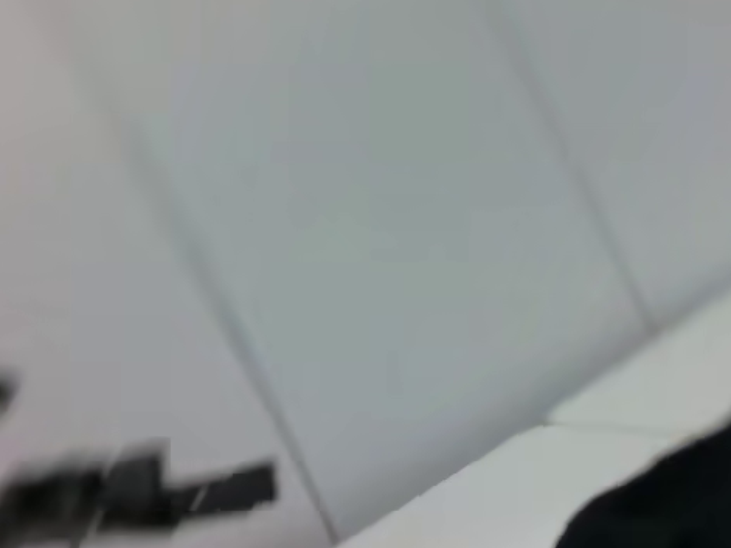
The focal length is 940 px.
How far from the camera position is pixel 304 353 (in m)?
0.87

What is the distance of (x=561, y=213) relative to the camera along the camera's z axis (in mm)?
953

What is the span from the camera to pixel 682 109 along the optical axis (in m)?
1.00

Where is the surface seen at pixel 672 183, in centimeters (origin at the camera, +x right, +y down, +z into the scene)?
(32.6, -9.6, 99.4)

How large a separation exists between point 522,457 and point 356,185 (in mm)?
290

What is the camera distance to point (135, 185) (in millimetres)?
824

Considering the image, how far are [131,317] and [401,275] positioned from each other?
0.826 feet

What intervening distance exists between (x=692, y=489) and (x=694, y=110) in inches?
20.84

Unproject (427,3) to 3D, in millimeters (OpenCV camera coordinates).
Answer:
(61, -265, 915)

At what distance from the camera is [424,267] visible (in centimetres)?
90.6

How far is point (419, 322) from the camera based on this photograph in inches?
35.57

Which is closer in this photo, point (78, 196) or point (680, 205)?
point (78, 196)

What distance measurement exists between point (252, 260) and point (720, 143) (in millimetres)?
528

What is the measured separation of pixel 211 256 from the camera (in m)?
0.84

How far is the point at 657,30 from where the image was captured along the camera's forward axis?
994 millimetres

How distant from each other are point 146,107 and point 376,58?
0.22 metres

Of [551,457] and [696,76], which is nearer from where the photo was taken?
[551,457]

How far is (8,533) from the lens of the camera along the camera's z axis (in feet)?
1.58

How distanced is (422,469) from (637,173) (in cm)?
38.0

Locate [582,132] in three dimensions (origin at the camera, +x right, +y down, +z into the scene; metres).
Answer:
(0.224, -0.146, 0.963)

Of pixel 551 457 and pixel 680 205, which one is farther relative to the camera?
pixel 680 205
